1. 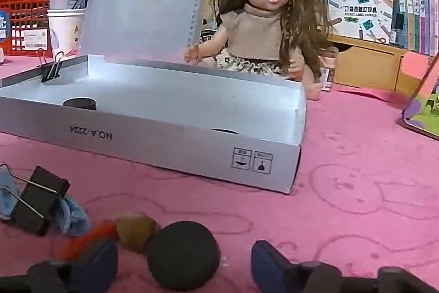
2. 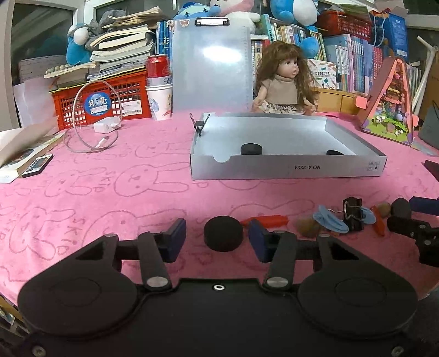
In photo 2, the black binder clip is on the right.
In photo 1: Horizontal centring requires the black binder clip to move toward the right.
